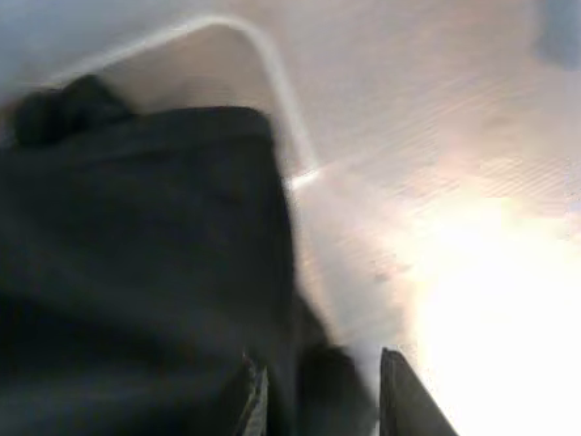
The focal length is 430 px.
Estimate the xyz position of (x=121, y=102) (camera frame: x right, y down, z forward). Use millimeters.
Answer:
(-62, -42, 159)

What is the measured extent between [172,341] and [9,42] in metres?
0.122

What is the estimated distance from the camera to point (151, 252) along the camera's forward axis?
0.546 ft

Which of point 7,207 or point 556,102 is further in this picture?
point 556,102

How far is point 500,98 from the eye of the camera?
7.46 inches

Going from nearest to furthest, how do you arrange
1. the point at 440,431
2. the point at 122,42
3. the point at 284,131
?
the point at 440,431
the point at 122,42
the point at 284,131

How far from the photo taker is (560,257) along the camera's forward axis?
8.61 inches

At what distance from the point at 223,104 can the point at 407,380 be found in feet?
0.413

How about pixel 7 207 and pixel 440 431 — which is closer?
pixel 440 431

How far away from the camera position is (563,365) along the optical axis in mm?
239

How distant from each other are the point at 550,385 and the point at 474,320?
0.250 ft

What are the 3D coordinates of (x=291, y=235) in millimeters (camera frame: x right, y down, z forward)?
(1, 7, 183)

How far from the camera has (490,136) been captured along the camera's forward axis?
0.634ft

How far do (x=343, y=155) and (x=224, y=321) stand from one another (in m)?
0.086

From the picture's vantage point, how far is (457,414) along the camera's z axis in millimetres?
231

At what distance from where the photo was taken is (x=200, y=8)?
158 millimetres

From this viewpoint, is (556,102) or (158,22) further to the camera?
(556,102)

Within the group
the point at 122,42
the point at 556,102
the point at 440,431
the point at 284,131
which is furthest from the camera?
the point at 556,102

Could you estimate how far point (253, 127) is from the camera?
0.554 ft

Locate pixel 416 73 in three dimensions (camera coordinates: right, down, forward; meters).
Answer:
(0.054, -0.062, 0.179)

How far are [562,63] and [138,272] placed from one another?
20.9 cm

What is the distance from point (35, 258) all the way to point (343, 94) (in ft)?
0.439

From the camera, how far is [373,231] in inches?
7.60
